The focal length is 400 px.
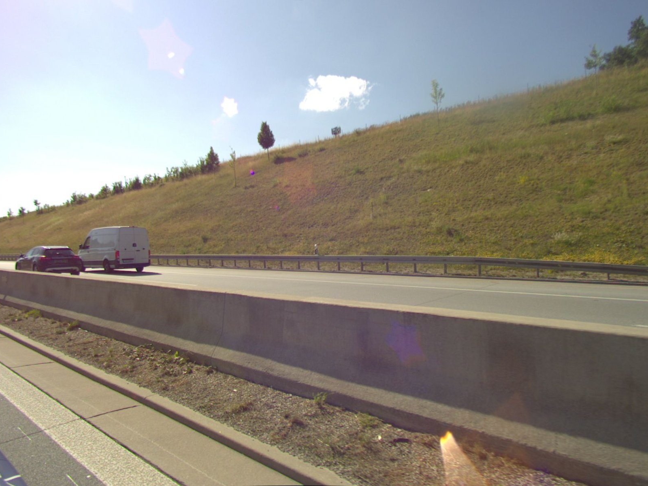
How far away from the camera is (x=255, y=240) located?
30.0 m

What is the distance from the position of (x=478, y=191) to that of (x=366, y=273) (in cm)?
1035

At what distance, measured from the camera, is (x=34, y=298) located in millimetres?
8942

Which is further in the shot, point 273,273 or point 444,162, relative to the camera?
point 444,162

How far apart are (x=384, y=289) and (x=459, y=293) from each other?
2.12 m

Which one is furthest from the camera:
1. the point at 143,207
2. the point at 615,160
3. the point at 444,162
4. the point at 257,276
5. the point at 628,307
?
the point at 143,207

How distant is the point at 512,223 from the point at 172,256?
16.7 meters

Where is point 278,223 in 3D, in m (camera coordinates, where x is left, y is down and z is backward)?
(3.64, -1.47, -31.67)

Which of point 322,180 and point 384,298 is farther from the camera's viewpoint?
point 322,180

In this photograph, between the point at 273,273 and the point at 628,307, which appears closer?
the point at 628,307

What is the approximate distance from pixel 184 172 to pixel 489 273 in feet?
229

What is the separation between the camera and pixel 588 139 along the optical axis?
87.5 ft

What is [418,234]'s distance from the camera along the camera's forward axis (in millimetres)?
22031

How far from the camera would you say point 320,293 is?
11305mm

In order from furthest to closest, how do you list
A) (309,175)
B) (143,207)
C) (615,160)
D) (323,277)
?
1. (143,207)
2. (309,175)
3. (615,160)
4. (323,277)

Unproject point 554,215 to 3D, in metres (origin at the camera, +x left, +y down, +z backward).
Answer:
(-10.61, -1.24, -19.37)

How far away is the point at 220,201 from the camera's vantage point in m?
47.1

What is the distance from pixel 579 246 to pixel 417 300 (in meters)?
10.5

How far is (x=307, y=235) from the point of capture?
27.4 meters

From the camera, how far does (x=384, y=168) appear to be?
121 ft

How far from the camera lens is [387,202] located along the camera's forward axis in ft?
92.4

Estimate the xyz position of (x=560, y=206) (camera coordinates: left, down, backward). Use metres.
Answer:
(-11.14, -1.69, -19.83)

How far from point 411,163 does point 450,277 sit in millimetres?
20063
